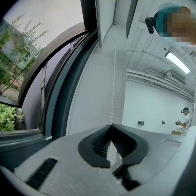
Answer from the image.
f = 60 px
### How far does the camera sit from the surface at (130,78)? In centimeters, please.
Estimated at 181.7 cm.

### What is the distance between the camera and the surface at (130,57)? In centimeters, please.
It's 137.8 cm away.

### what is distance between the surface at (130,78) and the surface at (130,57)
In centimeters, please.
73.8 cm

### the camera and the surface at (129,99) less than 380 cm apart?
yes

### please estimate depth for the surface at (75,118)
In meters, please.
Close to 0.242 m.

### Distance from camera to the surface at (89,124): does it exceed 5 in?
yes

